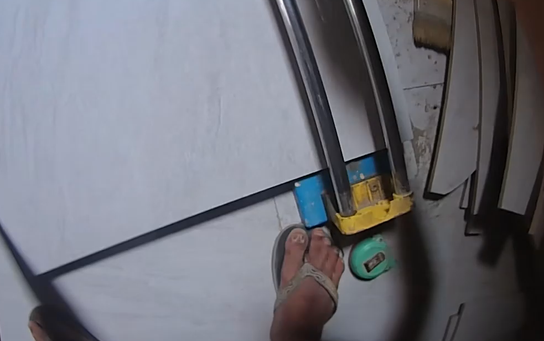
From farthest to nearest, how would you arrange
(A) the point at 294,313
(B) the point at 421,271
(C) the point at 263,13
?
1. (B) the point at 421,271
2. (A) the point at 294,313
3. (C) the point at 263,13

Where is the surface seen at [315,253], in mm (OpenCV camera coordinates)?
(61, 116, 469)

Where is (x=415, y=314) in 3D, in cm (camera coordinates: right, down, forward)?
(28.0, 26.8, 57.2)

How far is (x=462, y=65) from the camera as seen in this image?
18.31 inches

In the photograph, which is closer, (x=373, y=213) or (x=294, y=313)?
(x=373, y=213)

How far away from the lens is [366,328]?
53.2cm

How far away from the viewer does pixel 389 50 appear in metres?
0.43

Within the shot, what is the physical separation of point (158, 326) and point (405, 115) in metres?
0.49

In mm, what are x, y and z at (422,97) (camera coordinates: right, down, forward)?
(236, -121, 493)

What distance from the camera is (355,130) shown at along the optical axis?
17.35 inches

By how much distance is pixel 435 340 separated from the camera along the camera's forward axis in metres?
0.60

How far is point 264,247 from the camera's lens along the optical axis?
1.598 feet

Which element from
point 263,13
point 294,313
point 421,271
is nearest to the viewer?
point 263,13

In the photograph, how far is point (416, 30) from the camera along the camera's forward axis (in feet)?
1.50

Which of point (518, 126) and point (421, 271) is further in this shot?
point (421, 271)

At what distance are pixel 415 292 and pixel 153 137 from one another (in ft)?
1.68

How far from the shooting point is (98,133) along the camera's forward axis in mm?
377

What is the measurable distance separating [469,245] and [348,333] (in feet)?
0.96

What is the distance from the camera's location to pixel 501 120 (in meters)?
0.50

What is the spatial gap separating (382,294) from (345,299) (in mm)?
69

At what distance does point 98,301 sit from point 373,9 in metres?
0.59

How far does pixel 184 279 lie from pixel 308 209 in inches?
8.26

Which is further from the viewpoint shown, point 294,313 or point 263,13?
point 294,313
